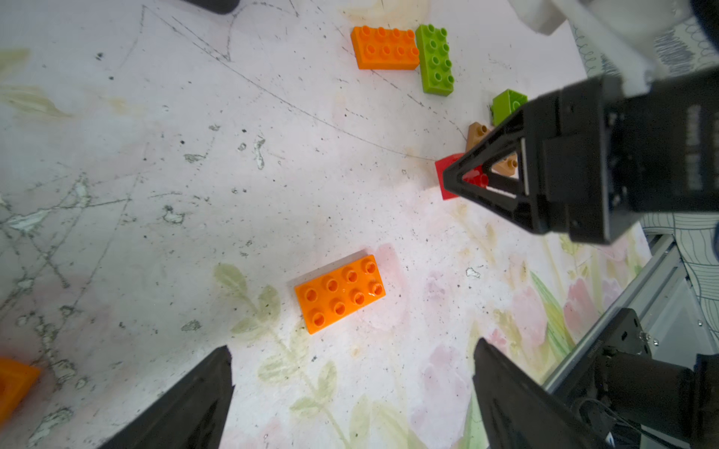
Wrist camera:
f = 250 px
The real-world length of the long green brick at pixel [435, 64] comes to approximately 7 centimeters.
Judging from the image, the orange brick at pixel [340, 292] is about 6 centimeters long.
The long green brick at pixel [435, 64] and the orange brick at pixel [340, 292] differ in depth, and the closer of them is the orange brick.
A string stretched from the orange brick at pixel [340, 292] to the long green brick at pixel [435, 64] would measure 22 centimeters.
